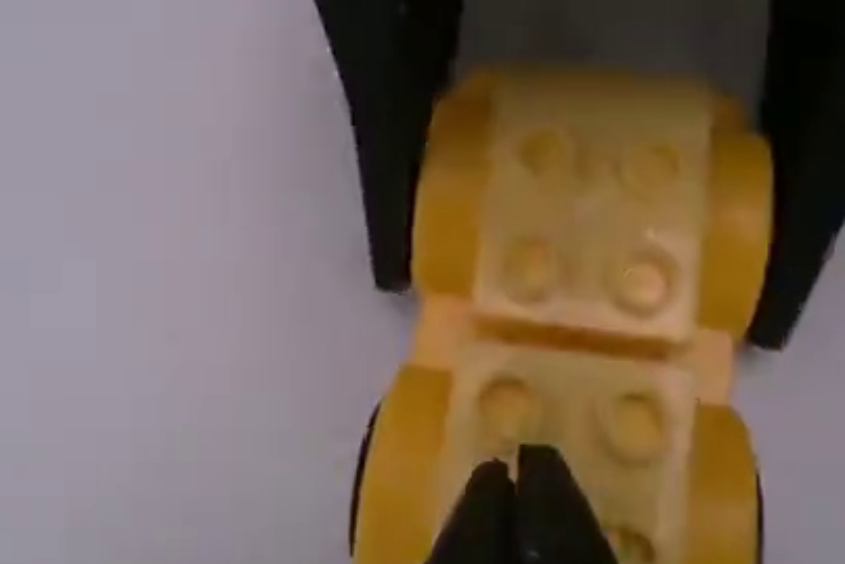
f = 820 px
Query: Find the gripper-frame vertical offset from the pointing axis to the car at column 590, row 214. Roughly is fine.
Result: Up by 20 millimetres.
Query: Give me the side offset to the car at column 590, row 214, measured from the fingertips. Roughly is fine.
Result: Right by 10 millimetres.
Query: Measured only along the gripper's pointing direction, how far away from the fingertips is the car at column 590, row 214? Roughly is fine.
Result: 33 millimetres.
